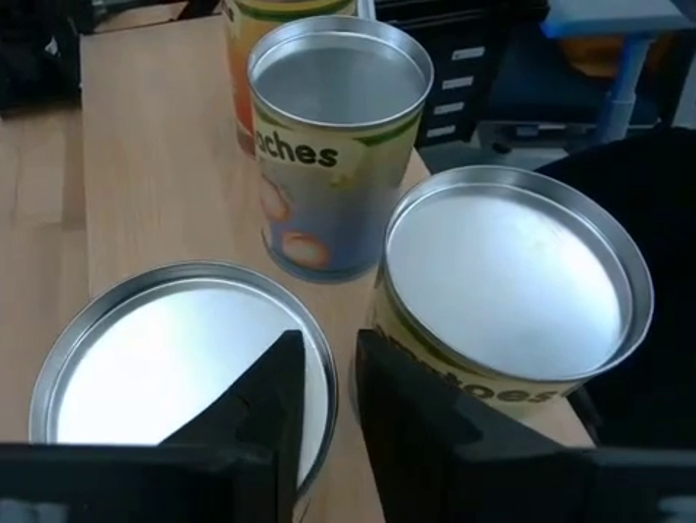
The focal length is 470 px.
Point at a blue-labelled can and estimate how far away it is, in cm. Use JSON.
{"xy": [339, 70], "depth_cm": 18.4}
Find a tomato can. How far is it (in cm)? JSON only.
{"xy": [514, 296], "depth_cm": 12.6}
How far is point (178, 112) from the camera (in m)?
0.308
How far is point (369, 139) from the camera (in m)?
0.168
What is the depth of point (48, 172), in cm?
48.3
